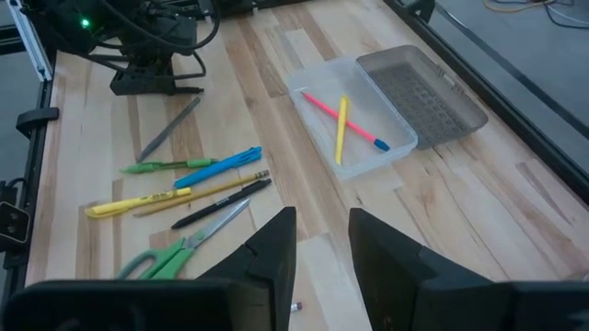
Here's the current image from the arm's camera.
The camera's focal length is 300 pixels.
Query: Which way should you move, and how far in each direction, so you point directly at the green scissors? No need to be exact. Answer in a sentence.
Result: Centering the claw on the green scissors means moving it 16 centimeters to the left and 18 centimeters down.
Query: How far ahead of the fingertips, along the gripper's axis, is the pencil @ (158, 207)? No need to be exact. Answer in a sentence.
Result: Along the tool axis, the pencil @ (158, 207) sits beyond the tool tip by 26 centimeters.
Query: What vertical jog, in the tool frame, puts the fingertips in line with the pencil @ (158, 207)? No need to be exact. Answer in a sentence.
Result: The up/down move of the end effector in its own frame that lines it up with the pencil @ (158, 207) is 14 centimeters down.
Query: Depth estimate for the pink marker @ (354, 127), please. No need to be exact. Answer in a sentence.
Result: The photo places the pink marker @ (354, 127) at a depth of 48 centimeters.
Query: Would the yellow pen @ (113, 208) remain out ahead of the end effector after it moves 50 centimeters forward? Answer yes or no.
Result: no
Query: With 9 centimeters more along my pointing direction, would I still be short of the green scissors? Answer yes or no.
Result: yes
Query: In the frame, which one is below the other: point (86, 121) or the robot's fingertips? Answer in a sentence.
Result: The robot's fingertips appear below point (86, 121) in the frame.
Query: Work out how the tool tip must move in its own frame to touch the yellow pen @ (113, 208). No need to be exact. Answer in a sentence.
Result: The TCP reaches the yellow pen @ (113, 208) after a tool-frame translation of 25 centimeters to the left, 14 centimeters down and 26 centimeters forward.
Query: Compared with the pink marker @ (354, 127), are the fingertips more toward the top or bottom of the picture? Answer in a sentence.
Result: The fingertips are nearer the bottom of the picture than the pink marker @ (354, 127).
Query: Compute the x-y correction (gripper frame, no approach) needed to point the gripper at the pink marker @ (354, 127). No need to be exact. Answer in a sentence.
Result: To line the gripper up with the pink marker @ (354, 127) in its own frame, it should move 8 centimeters to the right and 5 centimeters down.
